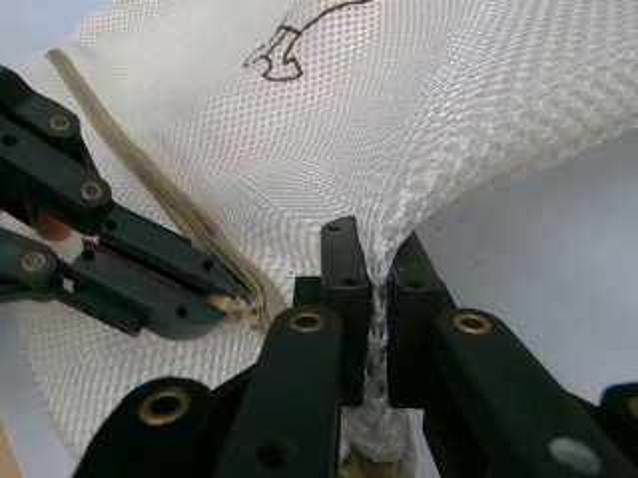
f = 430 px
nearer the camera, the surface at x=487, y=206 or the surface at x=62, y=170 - the surface at x=62, y=170
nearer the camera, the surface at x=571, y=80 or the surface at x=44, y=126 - the surface at x=571, y=80
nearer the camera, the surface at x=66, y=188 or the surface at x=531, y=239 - the surface at x=66, y=188
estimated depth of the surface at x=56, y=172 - 5 in
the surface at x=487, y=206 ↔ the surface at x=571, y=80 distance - 4 in
